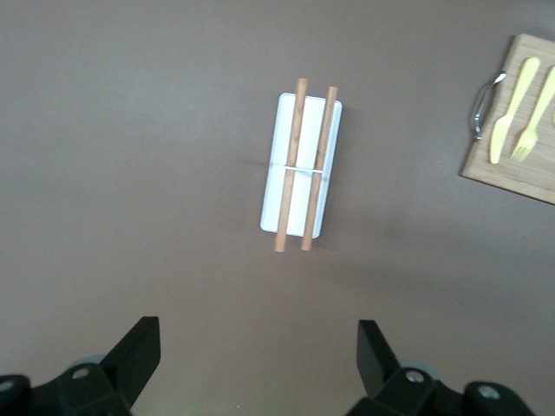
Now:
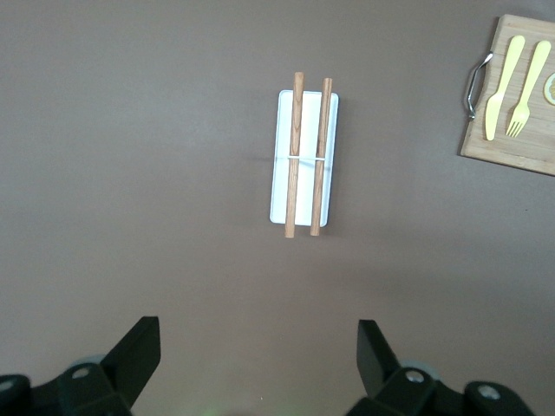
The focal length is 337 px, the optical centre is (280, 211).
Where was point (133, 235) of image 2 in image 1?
[116, 231]
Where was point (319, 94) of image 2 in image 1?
[322, 100]
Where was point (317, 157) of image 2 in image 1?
[315, 169]
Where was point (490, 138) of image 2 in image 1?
[494, 161]
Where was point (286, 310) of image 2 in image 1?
[270, 320]
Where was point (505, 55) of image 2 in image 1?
[517, 77]
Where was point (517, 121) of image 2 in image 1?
[523, 146]
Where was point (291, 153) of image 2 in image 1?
[288, 164]
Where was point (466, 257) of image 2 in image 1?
[458, 280]
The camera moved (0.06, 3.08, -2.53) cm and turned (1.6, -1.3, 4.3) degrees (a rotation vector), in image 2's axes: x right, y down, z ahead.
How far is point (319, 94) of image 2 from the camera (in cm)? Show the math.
Same point in image 1: (322, 100)
Lens distortion: small
Corrected for the turn = (322, 100) rotated by (-1.6, 1.3, -4.3) degrees = (321, 107)
Shift in y = 107 - 94 = 13 px
Pixels from centre = 107 - 211 = -104 px
Depth = (focal length * move down - pixels from centre * move ahead) / shift = (337 * 3.08 - (-104) * (-2.53)) / 13 = (1037.96 - 263.12) / 13 = 774.84 / 13 = 59.6 cm
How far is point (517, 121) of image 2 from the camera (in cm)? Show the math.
Same point in image 1: (523, 146)
Lens distortion: small
Corrected for the turn = (523, 146) rotated by (-1.6, 1.3, -4.3) degrees = (528, 136)
Shift in y = 136 - 121 = 15 px
Pixels from centre = 136 - 211 = -75 px
Depth = (focal length * move down - pixels from centre * move ahead) / shift = (337 * 3.08 - (-75) * (-2.53)) / 15 = (1037.96 - 189.75) / 15 = 848.21 / 15 = 56.5 cm
